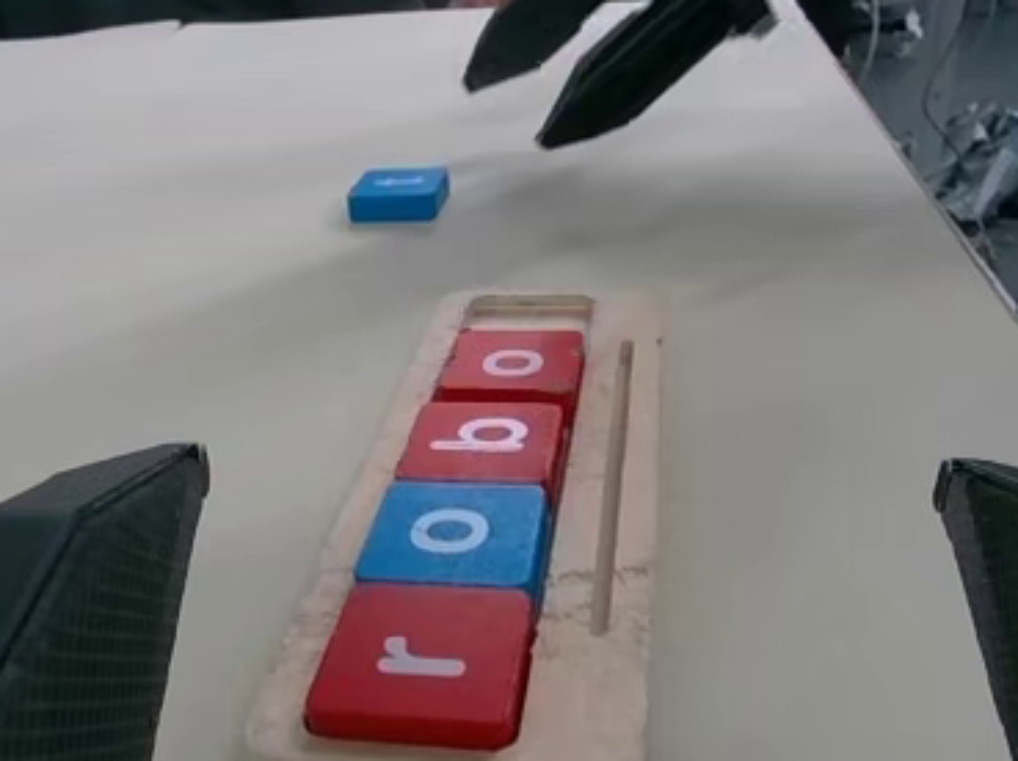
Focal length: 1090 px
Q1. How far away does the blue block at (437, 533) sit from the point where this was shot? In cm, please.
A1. 18.8 centimetres

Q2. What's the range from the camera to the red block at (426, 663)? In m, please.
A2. 0.161 metres

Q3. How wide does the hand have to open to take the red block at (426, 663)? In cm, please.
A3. 3.1 centimetres

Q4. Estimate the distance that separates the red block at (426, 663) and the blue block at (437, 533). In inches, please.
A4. 1.2 inches

